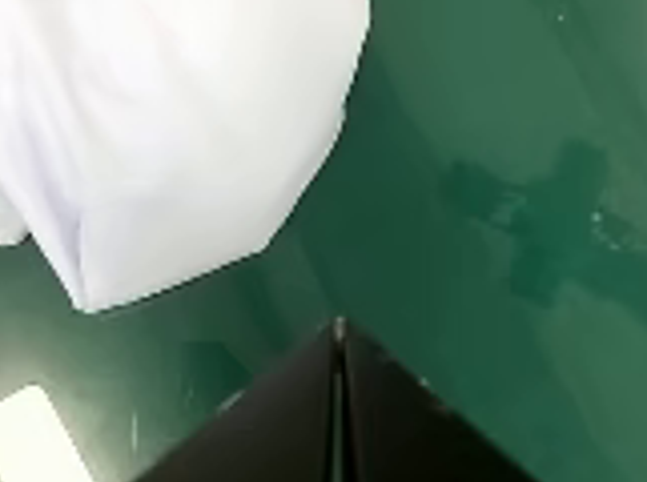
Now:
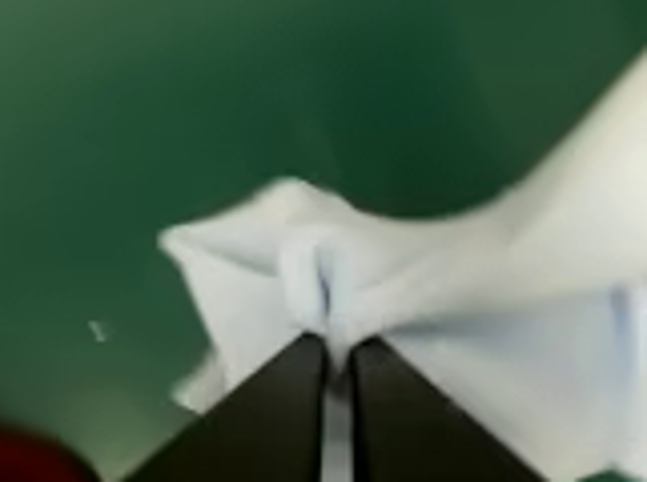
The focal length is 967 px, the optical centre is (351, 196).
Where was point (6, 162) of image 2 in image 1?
out of view
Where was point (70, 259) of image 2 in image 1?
out of view
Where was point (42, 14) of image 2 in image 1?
out of view
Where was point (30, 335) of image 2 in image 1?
out of view
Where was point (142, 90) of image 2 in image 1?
out of view
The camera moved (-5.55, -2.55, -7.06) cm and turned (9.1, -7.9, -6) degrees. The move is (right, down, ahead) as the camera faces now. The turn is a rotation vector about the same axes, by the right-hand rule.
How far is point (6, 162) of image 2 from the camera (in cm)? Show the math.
In image 1: out of view, so can't triangulate
Depth by eye ≈ 53.6 cm
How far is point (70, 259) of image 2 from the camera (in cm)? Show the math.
In image 1: out of view, so can't triangulate
Depth by eye ≈ 51.6 cm
